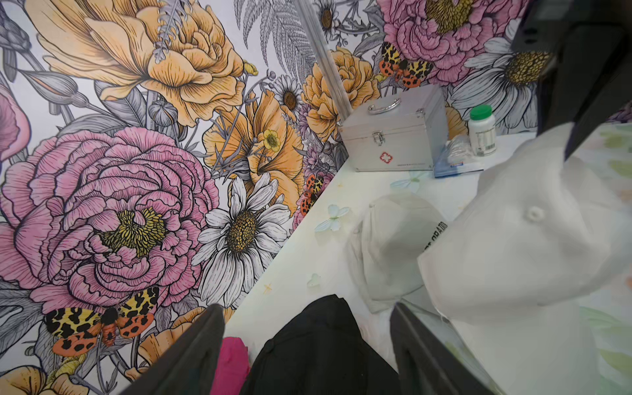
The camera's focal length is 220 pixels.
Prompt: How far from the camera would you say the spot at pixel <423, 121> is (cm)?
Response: 52.8 cm

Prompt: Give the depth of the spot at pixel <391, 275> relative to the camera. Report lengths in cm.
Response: 39.2 cm

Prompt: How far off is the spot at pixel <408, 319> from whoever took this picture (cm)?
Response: 8.1 cm

